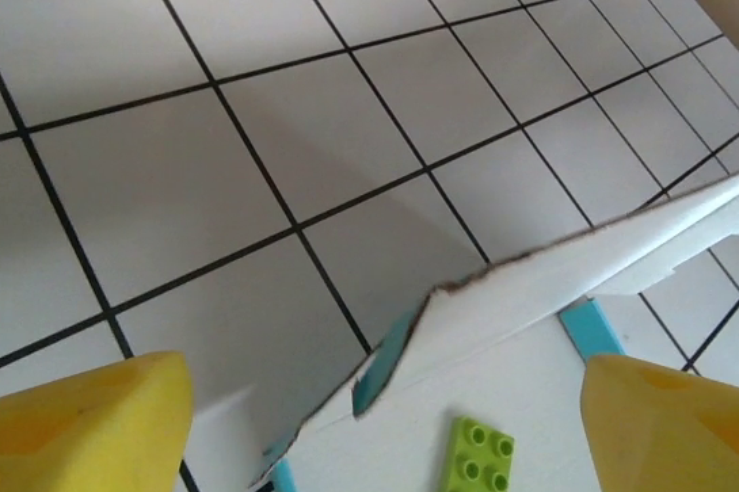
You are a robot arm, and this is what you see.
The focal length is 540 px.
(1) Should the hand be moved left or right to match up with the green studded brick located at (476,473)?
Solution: right
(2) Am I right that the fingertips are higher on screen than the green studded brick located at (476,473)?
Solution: yes
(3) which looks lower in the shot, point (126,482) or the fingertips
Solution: point (126,482)
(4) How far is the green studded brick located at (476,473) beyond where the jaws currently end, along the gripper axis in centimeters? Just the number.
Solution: 10.1
